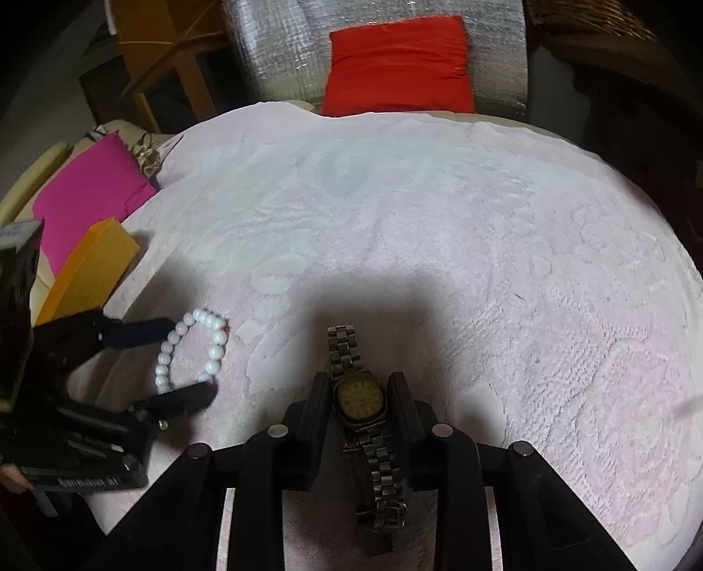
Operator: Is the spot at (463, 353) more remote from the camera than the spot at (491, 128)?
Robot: no
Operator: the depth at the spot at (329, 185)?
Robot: 9.5 in
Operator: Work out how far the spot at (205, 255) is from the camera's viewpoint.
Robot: 8.3 in
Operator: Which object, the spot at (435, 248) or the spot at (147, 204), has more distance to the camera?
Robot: the spot at (147, 204)
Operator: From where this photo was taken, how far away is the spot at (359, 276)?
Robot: 6.5 in
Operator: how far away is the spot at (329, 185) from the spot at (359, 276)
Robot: 5.1 in
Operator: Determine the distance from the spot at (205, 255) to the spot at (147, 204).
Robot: 16.8 in
